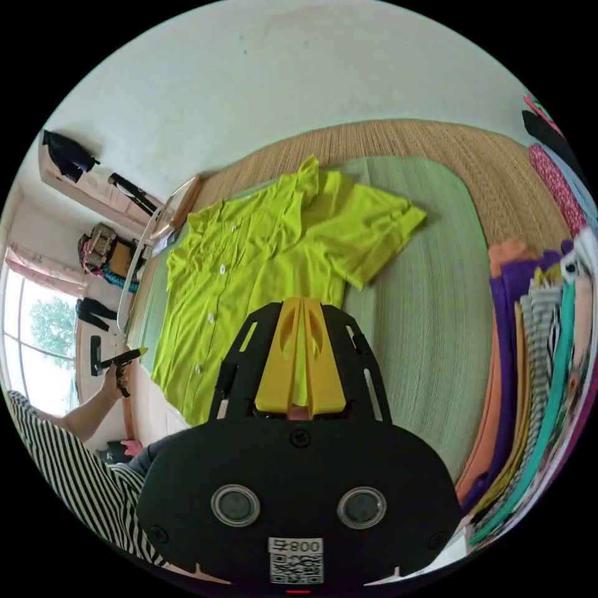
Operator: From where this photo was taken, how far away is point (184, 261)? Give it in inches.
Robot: Looks like 27.0 in.
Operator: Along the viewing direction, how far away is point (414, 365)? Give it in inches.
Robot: I'd say 10.4 in.
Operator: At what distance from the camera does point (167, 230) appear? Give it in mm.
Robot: About 862 mm from the camera.
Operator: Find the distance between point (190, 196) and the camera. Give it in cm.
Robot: Maybe 84.6 cm.
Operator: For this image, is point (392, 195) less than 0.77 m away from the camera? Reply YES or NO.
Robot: YES
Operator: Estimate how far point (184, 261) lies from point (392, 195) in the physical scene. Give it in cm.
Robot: About 82.9 cm, straight-line.
